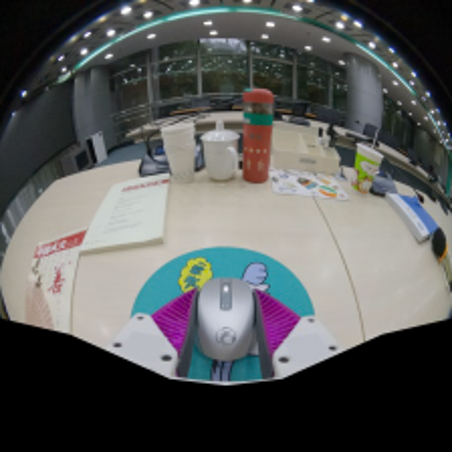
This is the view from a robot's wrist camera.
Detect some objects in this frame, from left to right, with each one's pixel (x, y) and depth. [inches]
- white paper notepad: [134, 212]; 12.6 in
- white paper cup: [180, 160]; 15.2 in
- teal round mouse pad: [194, 269]; 9.1 in
- white lidded mug: [220, 146]; 13.7 in
- red bottle: [257, 103]; 11.6 in
- beige box: [293, 146]; 18.6 in
- colorful sticker sheet: [307, 184]; 16.2 in
- green paper cup: [368, 160]; 12.3 in

